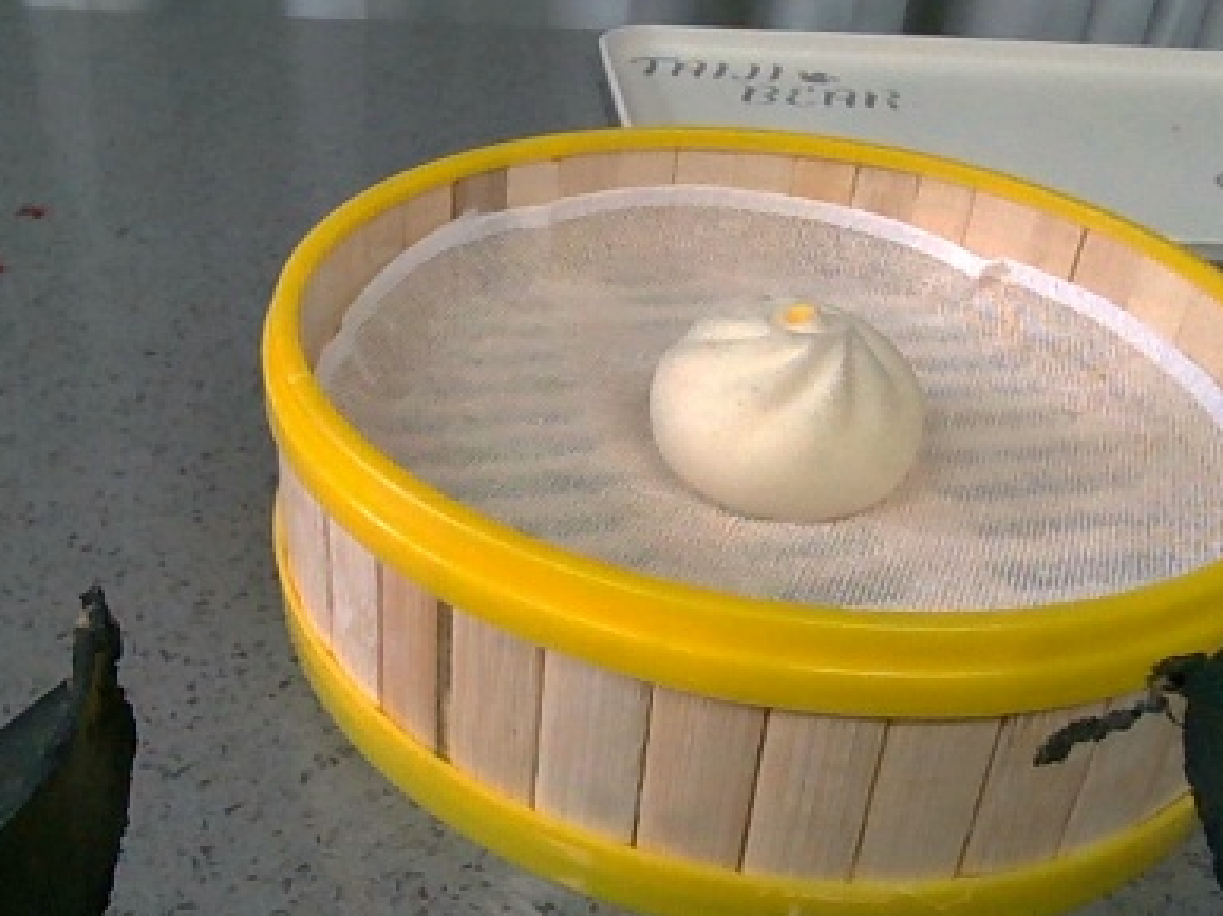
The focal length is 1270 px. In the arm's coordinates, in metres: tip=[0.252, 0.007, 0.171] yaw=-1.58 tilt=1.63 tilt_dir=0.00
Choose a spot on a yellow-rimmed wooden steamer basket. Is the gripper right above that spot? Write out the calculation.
Yellow-rimmed wooden steamer basket: at (679, 749)
Going straight down, the gripper lands: below the image
Offset right in the image ≈ 0.014 m
Offset up in the image ≈ 0.070 m
Image right, in the arm's axes = (cos(yaw), sin(yaw)) = (cos(-1.58), sin(-1.58)) = (-0.009, -1.000)
Image up, in the arm's axes = (-sin(yaw), cos(yaw)) = (1.000, -0.009)
Move = offset right * image right + offset up * image up = 0.014 * (-0.009, -1.000) + 0.070 * (1.000, -0.009) = (0.070, -0.015) m
Target = tip + move = (0.252, 0.007) + (0.070, -0.015) = (0.322, -0.008) m
Length of the move = sqrt(0.070^2 + (-0.015)^2) = 0.072 m
Lined up (within 0.02 m)? 0.072 >= 0.02, so no
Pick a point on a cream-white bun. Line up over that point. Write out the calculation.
Cream-white bun: at (784, 407)
Going straight down, the gripper lands: below the image
Offset right in the image ≈ 0.042 m
Offset up in the image ≈ 0.148 m
Image right, in the arm's axes = (cos(yaw), sin(yaw)) = (cos(-1.58), sin(-1.58)) = (-0.009, -1.000)
Image up, in the arm's axes = (-sin(yaw), cos(yaw)) = (1.000, -0.009)
Move = offset right * image right + offset up * image up = 0.042 * (-0.009, -1.000) + 0.148 * (1.000, -0.009) = (0.148, -0.043) m
Target = tip + move = (0.252, 0.007) + (0.148, -0.043) = (0.400, -0.036) m
Length of the move = sqrt(0.148^2 + (-0.043)^2) = 0.154 m
Lined up before the move (within 0.02 m)? 0.154 >= 0.02, so no
